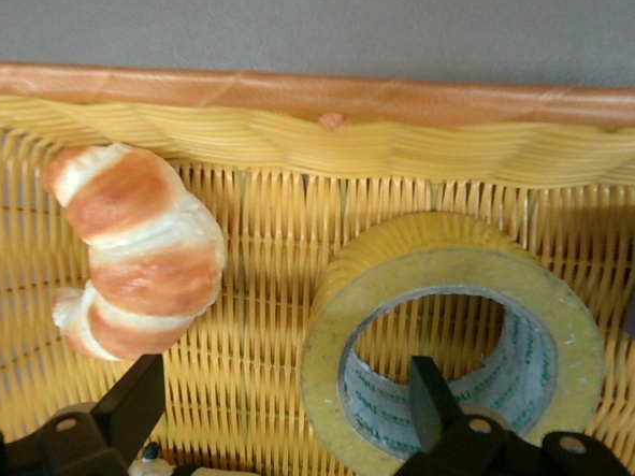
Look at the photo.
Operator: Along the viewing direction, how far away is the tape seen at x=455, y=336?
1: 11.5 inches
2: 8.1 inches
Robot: 2
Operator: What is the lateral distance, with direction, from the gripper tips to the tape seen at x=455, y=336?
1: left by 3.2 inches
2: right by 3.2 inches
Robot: 2
